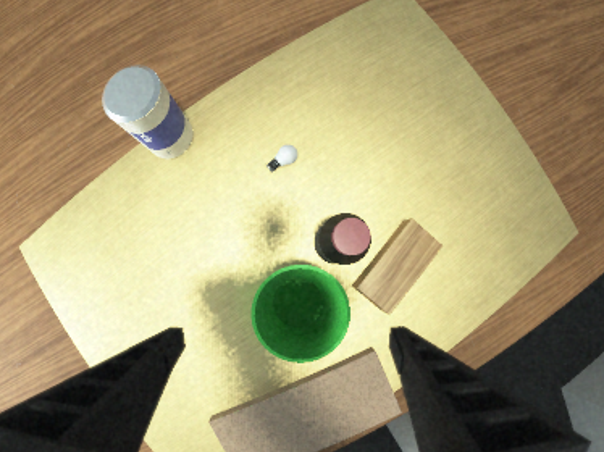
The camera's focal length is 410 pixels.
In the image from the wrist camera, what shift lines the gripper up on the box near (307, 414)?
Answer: Move 0.8 centimetres right and 20.9 centimetres down to align with the box near (307, 414).
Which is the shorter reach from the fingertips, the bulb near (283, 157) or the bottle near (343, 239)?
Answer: Nearer: the bottle
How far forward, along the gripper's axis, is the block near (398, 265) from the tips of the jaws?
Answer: The block near (398, 265): 26.1 centimetres.
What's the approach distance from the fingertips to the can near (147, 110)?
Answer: 19.0 centimetres from the fingertips.
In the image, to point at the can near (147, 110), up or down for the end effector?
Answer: Camera frame says up.
